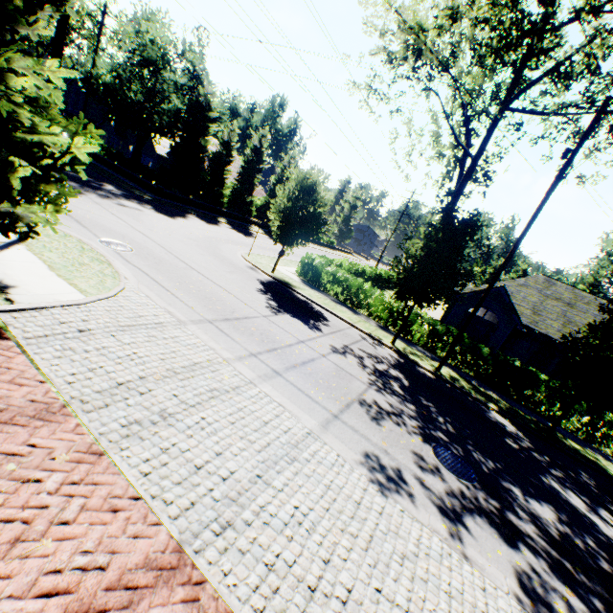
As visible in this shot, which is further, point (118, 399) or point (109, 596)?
point (118, 399)

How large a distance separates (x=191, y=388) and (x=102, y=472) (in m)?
2.17

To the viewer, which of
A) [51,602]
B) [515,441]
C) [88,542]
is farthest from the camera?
[515,441]

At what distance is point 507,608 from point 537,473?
6.05m

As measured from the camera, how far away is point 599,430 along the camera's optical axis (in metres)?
13.6

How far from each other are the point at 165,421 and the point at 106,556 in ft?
6.69

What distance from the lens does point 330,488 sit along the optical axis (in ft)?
16.9

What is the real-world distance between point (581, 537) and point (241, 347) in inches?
365

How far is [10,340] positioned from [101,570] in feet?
14.1

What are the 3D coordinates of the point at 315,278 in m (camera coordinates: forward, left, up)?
(20.77, -0.62, 1.91)

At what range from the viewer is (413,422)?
870 centimetres

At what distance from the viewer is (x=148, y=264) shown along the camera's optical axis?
444 inches

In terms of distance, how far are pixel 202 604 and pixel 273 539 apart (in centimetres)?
109

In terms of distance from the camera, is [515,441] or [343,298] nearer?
[515,441]

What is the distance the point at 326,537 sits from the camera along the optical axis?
432cm

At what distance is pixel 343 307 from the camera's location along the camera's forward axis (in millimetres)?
17922

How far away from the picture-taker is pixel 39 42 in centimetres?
3734

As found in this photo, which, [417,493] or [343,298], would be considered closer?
[417,493]

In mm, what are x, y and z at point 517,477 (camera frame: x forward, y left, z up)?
(8375, -5771, -4672)

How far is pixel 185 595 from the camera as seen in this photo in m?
3.12

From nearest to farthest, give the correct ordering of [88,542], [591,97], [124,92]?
[88,542] → [591,97] → [124,92]

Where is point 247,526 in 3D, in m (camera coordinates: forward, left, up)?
(4.04, 0.78, -2.89)

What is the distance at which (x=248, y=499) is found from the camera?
4379 mm
